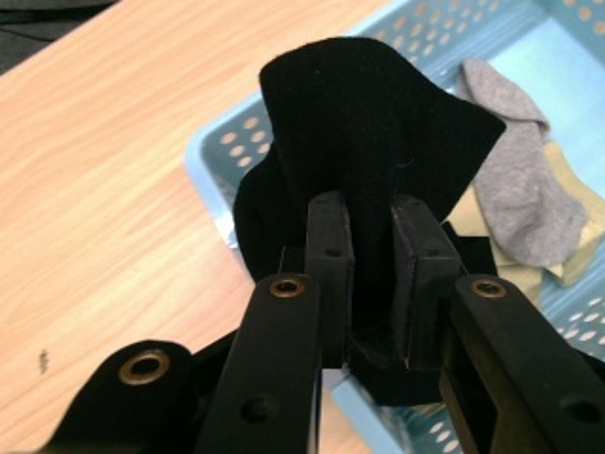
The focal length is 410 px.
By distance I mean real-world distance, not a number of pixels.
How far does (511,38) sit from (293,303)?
0.317m

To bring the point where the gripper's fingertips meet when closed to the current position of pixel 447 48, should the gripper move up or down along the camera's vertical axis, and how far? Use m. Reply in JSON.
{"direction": "up", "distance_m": 0.133}

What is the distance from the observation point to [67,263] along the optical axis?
0.306 meters

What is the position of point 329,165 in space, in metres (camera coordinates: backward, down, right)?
(-0.122, -0.018, 0.008)

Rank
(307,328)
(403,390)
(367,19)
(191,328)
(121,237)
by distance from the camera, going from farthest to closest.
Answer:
(121,237)
(191,328)
(367,19)
(403,390)
(307,328)

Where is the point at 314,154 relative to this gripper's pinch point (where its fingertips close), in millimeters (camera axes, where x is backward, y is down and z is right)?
(-14, -24, -15)

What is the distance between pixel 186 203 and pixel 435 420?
0.718 feet

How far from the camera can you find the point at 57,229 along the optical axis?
31.3 centimetres

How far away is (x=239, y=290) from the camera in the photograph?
11.19 inches

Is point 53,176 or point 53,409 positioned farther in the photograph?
point 53,176

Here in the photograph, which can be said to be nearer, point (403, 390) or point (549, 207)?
point (403, 390)

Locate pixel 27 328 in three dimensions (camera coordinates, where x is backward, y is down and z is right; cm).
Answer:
(-29.9, 7.0, -18.9)

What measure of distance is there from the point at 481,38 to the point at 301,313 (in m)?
0.306

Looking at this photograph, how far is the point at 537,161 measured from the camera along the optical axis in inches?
9.90

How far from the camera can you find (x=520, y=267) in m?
0.252

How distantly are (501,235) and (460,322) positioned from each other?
20.9 cm

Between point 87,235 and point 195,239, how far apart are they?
8.0cm

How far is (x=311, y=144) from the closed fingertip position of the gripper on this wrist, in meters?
0.035

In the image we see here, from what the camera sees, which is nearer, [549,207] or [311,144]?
[311,144]

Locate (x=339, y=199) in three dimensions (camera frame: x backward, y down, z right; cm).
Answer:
(-11.2, -0.7, 1.0)

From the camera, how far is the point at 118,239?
30.5 cm

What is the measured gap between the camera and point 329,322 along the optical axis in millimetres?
84

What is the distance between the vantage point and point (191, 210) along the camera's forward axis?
302 millimetres

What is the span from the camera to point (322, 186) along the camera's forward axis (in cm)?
12.6

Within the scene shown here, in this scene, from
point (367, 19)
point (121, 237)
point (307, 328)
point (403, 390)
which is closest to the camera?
point (307, 328)

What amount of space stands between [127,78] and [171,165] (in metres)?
0.085

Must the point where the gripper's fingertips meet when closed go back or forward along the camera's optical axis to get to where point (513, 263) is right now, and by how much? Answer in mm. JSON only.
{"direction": "forward", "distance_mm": 142}
